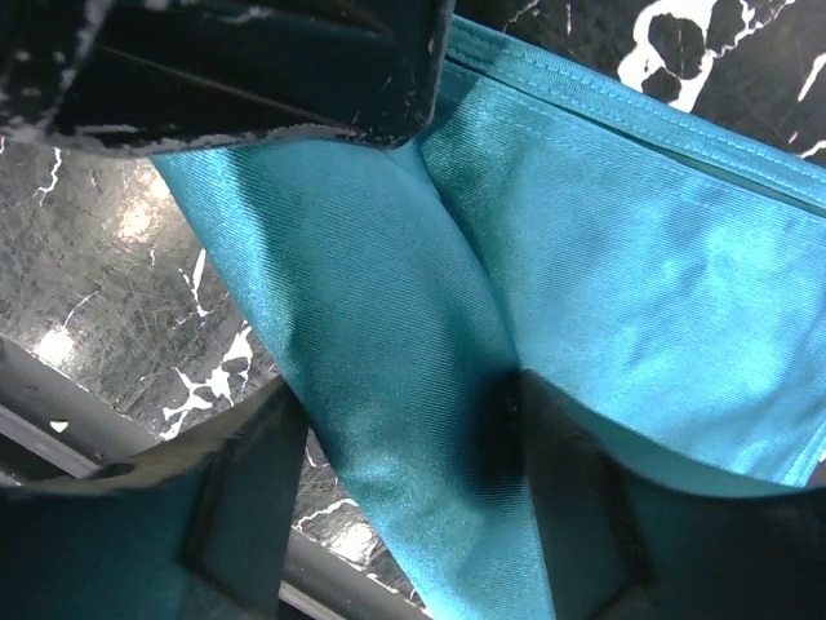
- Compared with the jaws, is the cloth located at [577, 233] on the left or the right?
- My answer: right.
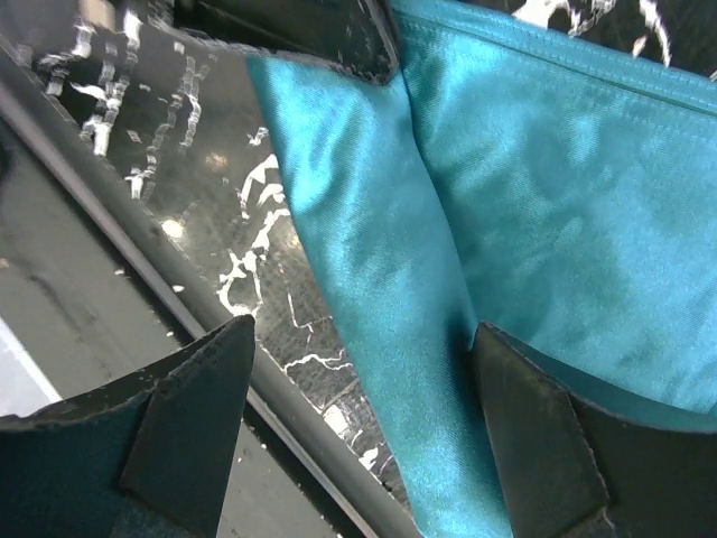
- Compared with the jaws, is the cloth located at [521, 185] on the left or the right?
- My answer: right.
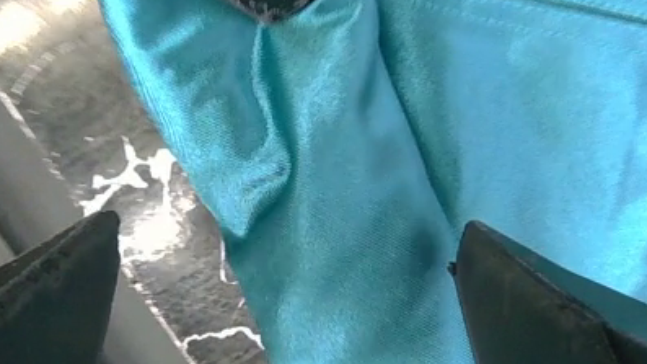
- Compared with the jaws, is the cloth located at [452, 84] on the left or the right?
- My answer: right.
